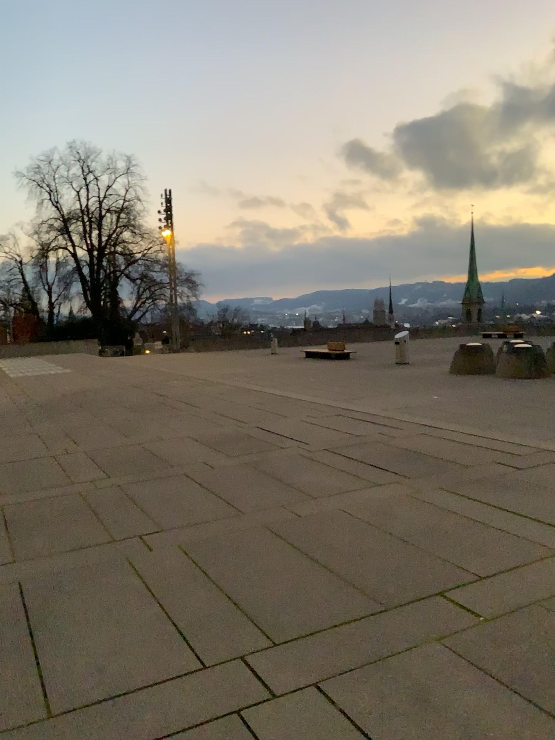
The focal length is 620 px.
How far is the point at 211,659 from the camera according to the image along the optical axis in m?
3.15

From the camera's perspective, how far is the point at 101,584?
13.5ft

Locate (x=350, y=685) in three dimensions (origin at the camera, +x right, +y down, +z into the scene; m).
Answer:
(0.34, 1.51, 2.88)

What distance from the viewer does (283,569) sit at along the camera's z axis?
4.20 meters

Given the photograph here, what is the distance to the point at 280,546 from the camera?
4605mm

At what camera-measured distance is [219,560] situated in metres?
4.41

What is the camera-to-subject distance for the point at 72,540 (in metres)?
4.89

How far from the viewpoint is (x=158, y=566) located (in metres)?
4.36

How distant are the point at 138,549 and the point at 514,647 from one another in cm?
275

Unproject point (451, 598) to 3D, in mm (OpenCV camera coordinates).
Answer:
(1041, 1410, 3668)

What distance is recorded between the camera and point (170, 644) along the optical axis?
3.32 metres

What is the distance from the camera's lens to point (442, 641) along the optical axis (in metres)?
3.20

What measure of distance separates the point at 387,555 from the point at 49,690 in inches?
92.2

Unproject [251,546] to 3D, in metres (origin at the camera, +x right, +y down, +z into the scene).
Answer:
(-0.19, 1.39, 4.63)
